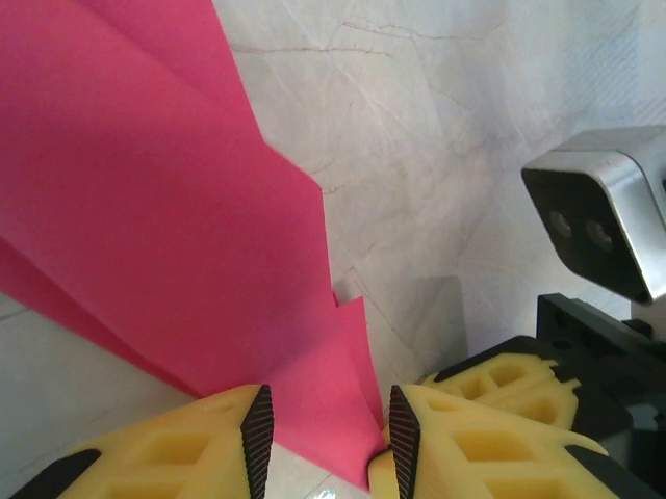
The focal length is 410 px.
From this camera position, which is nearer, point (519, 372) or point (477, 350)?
point (519, 372)

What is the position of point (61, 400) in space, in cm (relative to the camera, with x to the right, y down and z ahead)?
(-4.9, 2.8, 7.5)

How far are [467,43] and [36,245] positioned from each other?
0.490 feet

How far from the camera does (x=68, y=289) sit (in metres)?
0.073

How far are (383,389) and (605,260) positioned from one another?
78 mm

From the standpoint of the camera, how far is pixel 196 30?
0.084 metres

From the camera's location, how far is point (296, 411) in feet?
0.355

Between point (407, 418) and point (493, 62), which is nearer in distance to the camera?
point (407, 418)

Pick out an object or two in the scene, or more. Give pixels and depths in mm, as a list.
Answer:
- paper (156, 229): 82 mm

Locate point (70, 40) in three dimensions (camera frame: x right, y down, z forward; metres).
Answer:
(-0.044, -0.036, 0.070)

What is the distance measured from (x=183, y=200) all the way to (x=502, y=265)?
5.74 inches

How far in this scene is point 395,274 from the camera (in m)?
0.134

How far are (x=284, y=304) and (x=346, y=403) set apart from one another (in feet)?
0.126

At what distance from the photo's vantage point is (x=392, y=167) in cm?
12.8

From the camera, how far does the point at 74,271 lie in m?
0.073

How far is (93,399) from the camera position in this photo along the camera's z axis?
0.258ft

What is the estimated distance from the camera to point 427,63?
135 millimetres

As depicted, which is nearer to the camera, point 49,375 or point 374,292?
point 49,375
